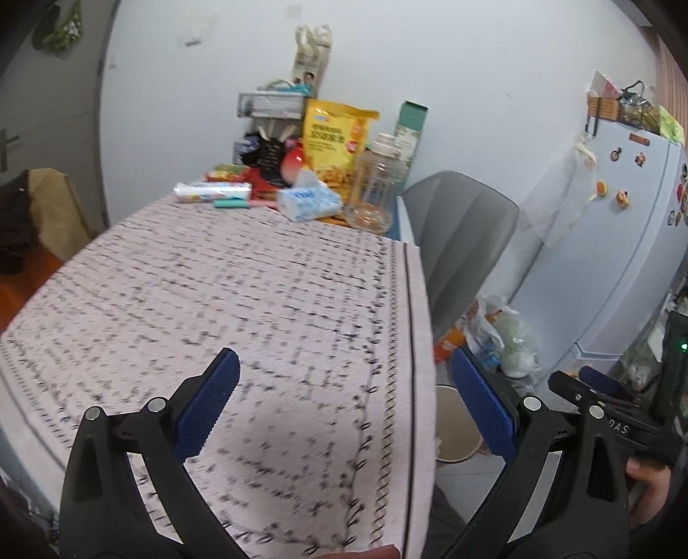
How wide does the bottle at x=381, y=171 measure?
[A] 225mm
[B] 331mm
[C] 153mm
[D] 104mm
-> [D] 104mm
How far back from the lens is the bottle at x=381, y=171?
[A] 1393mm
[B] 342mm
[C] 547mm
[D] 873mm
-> [C] 547mm
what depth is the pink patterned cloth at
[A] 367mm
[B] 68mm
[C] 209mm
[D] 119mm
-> [C] 209mm
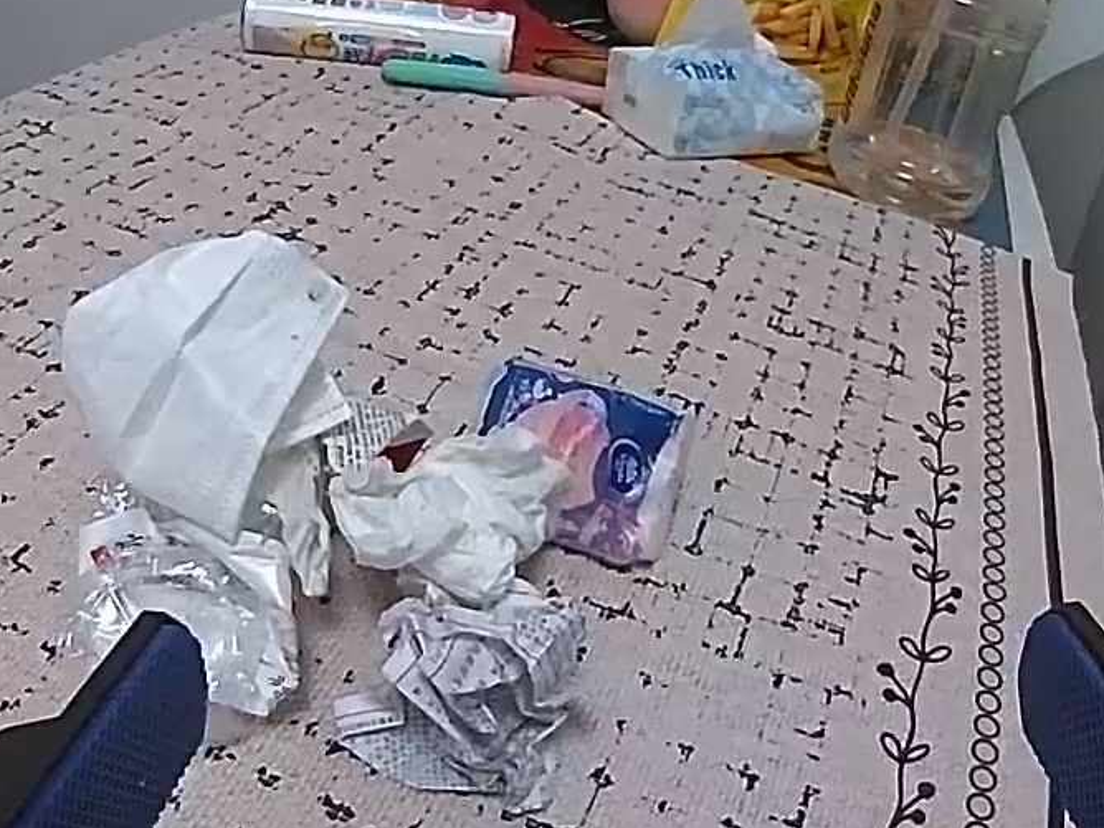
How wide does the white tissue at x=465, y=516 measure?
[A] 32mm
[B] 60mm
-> [B] 60mm
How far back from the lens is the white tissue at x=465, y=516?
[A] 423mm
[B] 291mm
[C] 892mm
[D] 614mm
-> [B] 291mm
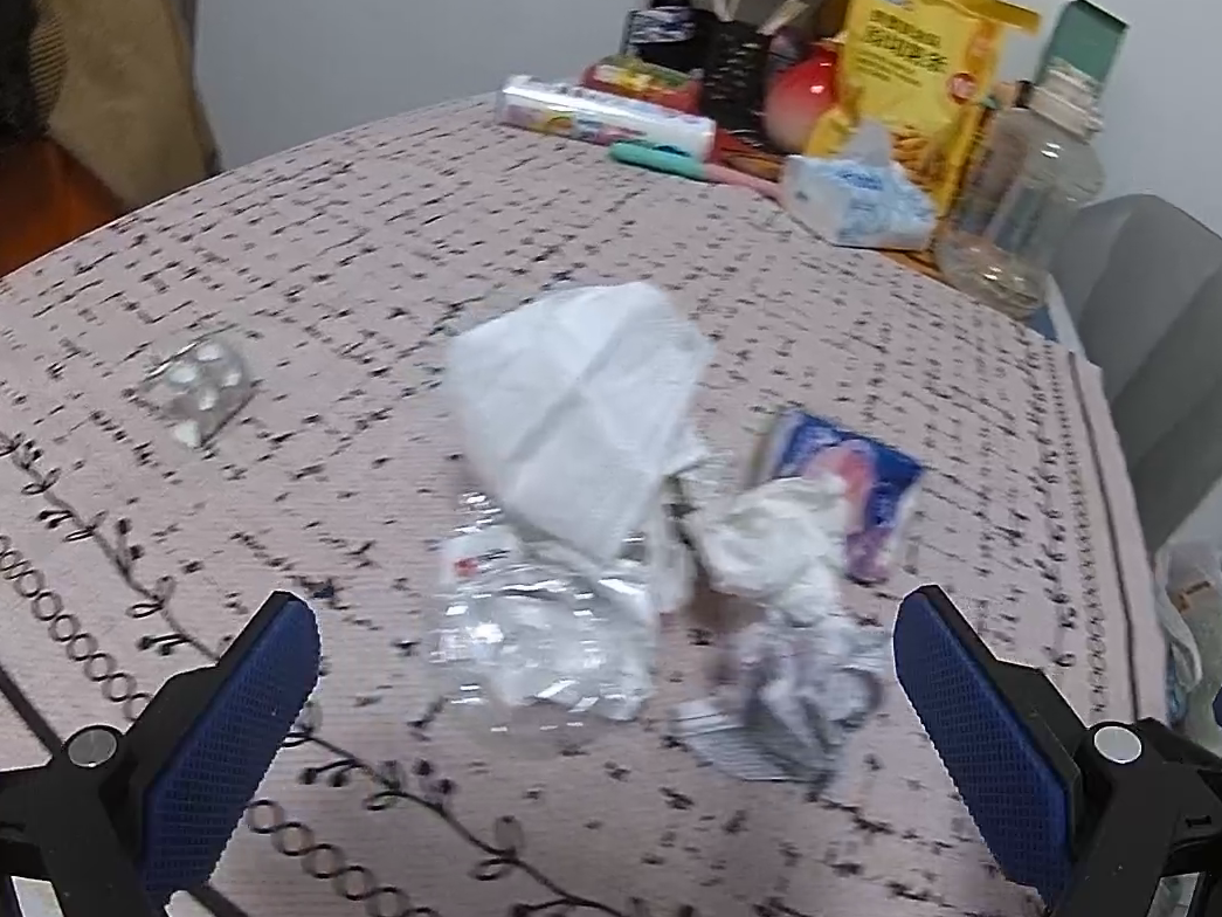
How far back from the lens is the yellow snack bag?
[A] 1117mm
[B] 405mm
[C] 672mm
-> [C] 672mm
